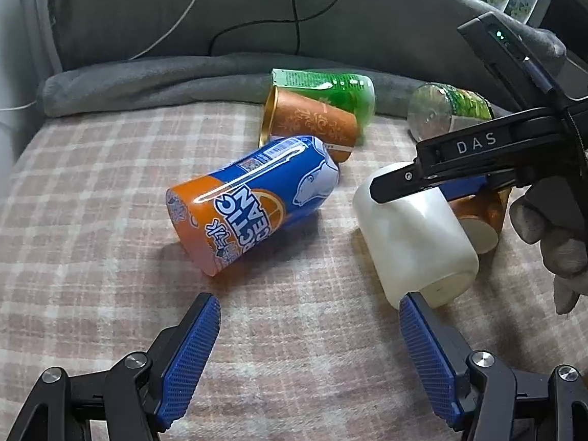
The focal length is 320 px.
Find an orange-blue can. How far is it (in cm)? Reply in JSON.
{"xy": [228, 210], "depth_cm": 18.2}
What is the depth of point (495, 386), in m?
0.063
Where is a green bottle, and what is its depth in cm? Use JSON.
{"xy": [349, 92], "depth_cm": 31.7}
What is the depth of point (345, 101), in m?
0.319
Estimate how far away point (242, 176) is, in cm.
19.7
